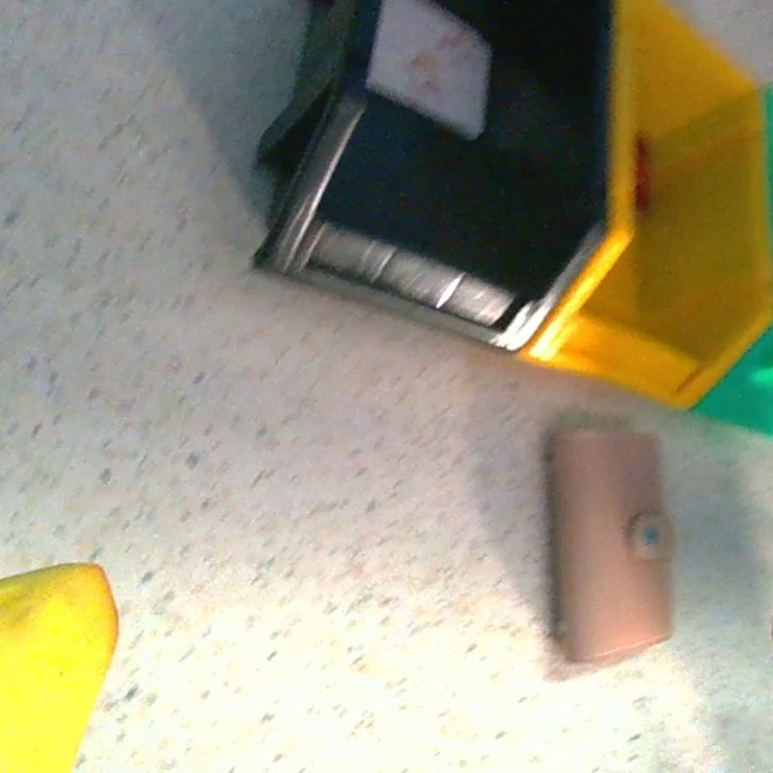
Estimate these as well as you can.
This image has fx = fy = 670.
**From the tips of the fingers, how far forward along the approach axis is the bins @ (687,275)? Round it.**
Estimated 28 centimetres.

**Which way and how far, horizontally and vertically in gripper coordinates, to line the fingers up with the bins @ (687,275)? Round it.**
Shift 13 centimetres right and 5 centimetres down.

